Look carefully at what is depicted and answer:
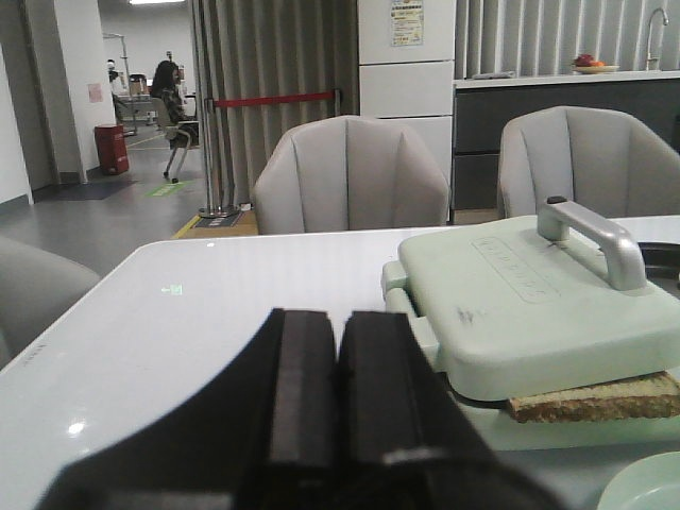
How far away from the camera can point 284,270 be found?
30.57 inches

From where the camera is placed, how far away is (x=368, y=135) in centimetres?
140.3

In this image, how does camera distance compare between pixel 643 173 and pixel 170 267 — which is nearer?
pixel 170 267

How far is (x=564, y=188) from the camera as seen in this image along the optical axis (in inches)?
55.18

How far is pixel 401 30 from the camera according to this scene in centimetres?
326.9

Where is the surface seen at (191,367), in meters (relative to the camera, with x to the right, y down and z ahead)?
(-0.150, 0.137, 0.527)

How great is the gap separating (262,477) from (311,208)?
1.323 m

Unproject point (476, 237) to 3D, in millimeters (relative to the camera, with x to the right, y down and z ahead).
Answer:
(136, 6, 524)

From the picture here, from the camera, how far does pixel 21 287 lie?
2.311ft

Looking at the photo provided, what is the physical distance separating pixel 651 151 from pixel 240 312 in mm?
1172

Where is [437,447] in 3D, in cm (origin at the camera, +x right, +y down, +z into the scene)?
(1.3, 3.0, 7.2)

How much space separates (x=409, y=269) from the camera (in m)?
0.497

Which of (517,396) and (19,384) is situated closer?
(517,396)

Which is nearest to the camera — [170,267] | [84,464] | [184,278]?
[84,464]

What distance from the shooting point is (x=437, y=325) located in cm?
38.9

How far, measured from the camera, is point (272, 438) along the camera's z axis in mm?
76

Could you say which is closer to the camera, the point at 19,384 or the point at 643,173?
the point at 19,384

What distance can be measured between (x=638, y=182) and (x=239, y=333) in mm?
1176

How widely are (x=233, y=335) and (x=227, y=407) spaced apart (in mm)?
532

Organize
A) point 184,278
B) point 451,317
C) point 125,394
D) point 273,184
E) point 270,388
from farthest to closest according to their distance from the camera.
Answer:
1. point 273,184
2. point 184,278
3. point 125,394
4. point 451,317
5. point 270,388

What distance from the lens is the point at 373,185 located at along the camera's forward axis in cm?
139.2

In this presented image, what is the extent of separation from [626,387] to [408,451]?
322 mm

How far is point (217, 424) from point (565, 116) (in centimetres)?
152.9
